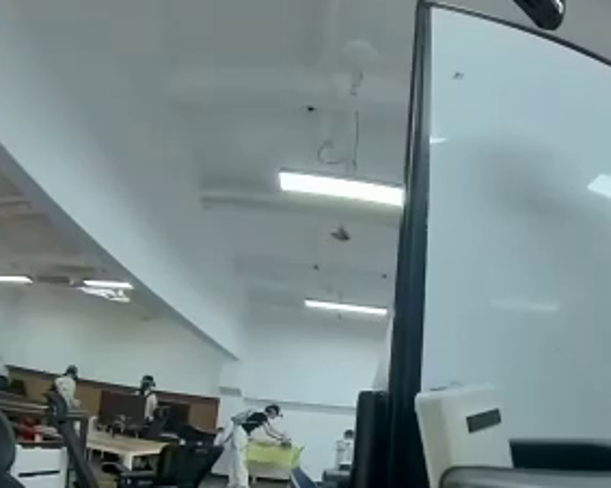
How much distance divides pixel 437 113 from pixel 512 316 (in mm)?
227

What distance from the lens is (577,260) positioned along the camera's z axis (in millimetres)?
235

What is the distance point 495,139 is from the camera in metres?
0.306

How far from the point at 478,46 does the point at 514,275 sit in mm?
355

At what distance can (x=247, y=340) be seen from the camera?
16.479 feet

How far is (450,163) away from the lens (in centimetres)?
29.1

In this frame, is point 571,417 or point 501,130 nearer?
point 571,417

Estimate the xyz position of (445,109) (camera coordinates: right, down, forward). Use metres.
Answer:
(0.142, -0.152, 0.332)

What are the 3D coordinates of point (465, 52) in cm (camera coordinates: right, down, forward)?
(19.3, -26.6, 39.1)

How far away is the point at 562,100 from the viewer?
0.346 meters

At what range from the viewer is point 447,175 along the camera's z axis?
0.930 feet

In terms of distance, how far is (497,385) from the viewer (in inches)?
7.47

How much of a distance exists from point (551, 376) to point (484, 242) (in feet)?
0.408

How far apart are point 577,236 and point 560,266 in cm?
4.7

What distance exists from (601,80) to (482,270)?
0.449m

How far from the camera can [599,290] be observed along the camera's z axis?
219mm

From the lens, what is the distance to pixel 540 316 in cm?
21.2

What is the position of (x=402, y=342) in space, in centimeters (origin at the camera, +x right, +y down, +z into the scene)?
(6.6, 6.7, 21.0)

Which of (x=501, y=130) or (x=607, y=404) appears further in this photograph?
(x=501, y=130)

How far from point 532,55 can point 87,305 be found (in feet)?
21.671
